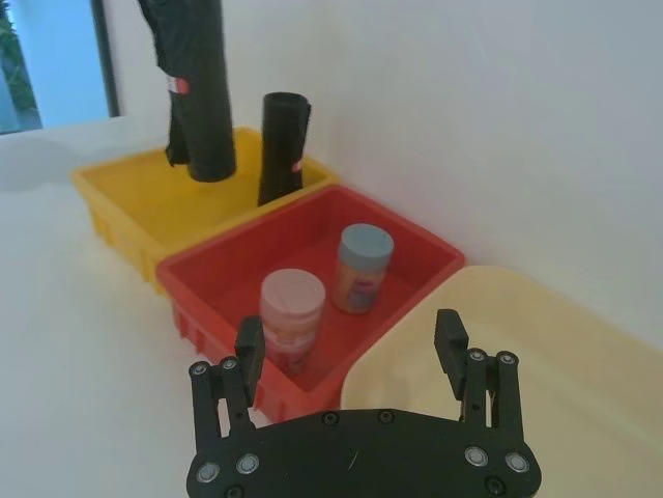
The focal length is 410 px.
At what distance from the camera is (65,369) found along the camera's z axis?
32.6cm

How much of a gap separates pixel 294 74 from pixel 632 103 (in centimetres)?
35.4

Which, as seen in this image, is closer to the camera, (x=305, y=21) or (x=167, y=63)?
(x=167, y=63)

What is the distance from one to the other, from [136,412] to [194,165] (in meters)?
0.20

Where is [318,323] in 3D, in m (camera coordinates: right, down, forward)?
(-0.012, 0.058, 0.320)

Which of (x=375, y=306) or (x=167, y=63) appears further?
(x=375, y=306)

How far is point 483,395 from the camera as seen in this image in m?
0.14

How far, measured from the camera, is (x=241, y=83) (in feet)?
1.88

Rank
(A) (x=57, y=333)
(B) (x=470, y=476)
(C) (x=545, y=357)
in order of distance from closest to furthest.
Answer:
(B) (x=470, y=476) < (A) (x=57, y=333) < (C) (x=545, y=357)

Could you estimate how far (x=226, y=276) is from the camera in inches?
15.56

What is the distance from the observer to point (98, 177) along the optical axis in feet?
1.43

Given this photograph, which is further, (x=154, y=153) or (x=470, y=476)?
(x=154, y=153)

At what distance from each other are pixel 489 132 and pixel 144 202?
395 mm

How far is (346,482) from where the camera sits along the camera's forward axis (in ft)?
0.33

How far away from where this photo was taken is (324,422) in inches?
4.55

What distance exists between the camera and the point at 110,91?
843 millimetres

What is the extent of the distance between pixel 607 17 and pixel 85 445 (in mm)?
475

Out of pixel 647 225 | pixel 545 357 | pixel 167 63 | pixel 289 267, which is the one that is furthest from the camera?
pixel 289 267

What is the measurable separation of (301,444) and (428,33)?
0.38 meters

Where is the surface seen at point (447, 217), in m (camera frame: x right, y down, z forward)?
(0.120, -0.033, 0.431)

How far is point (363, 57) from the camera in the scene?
43.4 centimetres

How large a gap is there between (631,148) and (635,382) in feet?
0.65

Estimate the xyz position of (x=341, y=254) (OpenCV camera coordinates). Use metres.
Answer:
(0.007, 0.006, 0.379)
